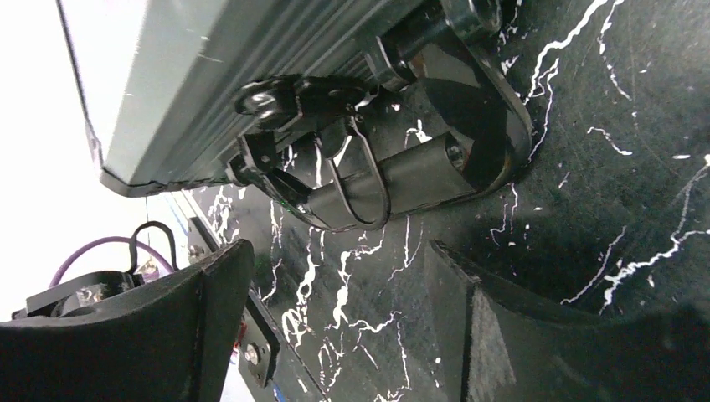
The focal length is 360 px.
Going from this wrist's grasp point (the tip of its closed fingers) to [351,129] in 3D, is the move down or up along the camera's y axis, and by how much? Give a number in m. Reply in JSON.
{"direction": "up", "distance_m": 0.047}

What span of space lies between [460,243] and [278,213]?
0.15 m

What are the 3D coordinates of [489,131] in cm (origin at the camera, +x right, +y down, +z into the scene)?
(3.9, -2.1, 10.7)

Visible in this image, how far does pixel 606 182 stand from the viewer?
10.7 cm

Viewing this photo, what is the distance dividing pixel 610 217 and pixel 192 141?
162 mm

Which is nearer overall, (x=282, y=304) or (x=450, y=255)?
(x=450, y=255)

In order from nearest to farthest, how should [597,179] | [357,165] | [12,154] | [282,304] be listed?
[597,179], [357,165], [282,304], [12,154]

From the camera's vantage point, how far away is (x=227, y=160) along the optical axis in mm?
193

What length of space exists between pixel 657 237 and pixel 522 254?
4.0 centimetres

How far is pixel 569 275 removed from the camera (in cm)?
12.0

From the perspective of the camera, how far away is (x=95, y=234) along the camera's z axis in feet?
1.89

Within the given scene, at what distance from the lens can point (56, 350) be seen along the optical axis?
5.2 centimetres

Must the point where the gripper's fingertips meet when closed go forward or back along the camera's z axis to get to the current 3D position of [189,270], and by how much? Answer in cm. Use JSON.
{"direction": "back", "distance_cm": 4.3}

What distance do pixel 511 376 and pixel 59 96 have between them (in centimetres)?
58.0

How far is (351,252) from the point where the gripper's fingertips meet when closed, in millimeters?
59

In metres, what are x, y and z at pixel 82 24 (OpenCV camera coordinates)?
(-0.143, -0.094, 0.187)

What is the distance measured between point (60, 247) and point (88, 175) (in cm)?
12.9

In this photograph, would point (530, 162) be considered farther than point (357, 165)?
No

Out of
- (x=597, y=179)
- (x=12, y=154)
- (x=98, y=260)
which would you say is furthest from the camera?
(x=98, y=260)

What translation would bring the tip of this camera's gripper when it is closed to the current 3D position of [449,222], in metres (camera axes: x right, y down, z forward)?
(0.047, -0.010, 0.004)

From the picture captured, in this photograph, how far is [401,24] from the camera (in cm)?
9.6

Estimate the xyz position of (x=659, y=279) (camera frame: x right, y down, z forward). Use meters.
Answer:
(0.086, 0.021, 0.102)

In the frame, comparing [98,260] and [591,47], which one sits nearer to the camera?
[591,47]

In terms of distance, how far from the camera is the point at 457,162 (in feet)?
0.40

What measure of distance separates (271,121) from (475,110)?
0.234 feet

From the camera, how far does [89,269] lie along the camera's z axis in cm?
57.3

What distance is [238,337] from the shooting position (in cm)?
36.0
